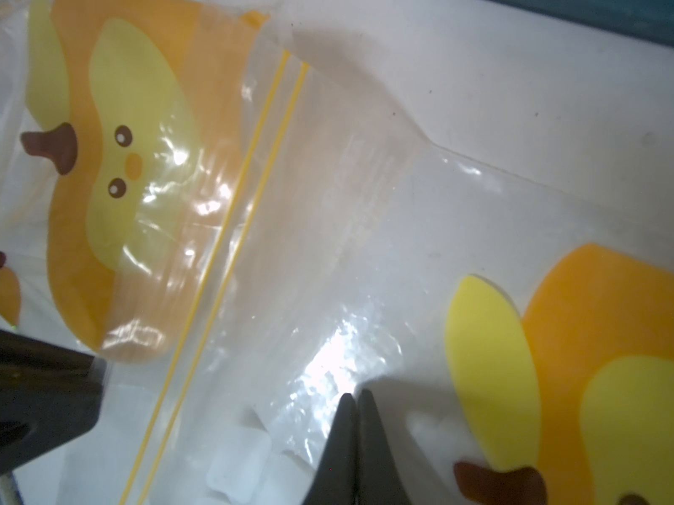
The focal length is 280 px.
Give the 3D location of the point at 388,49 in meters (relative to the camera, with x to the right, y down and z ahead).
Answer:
(0.020, -0.073, 0.107)

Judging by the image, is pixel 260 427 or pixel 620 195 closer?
pixel 620 195

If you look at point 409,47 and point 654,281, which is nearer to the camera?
point 654,281

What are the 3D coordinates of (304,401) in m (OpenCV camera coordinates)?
(-0.012, 0.052, 0.107)

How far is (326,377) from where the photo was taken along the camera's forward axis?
10.5cm

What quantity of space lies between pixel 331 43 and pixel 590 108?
9.4cm

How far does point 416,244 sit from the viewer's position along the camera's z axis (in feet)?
0.316

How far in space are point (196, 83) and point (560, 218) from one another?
0.130 metres

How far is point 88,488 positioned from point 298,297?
137 mm

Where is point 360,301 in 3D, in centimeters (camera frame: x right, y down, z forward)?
(0.9, 1.6, 10.2)

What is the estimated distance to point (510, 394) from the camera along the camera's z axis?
84mm

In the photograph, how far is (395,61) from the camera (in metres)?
0.106

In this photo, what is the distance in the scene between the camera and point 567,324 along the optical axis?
3.13 inches

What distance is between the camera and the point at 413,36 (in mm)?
105

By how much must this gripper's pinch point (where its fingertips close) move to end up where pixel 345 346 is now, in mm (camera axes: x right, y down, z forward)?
(-3, -17, 7)

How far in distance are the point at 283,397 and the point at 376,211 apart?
0.075 m

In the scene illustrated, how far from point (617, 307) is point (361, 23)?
0.127 metres

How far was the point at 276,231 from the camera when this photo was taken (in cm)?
11.2

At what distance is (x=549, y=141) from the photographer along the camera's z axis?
0.085 meters

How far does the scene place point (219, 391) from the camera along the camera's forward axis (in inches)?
4.76

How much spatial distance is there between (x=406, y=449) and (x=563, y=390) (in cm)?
5.0

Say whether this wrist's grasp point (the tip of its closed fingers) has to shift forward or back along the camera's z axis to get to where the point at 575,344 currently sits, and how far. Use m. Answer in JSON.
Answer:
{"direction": "back", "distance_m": 0.017}

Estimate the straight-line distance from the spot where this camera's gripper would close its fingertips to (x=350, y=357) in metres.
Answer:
0.016

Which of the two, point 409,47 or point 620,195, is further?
point 409,47

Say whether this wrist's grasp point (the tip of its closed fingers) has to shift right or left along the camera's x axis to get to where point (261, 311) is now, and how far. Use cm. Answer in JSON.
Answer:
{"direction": "left", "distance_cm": 3.6}
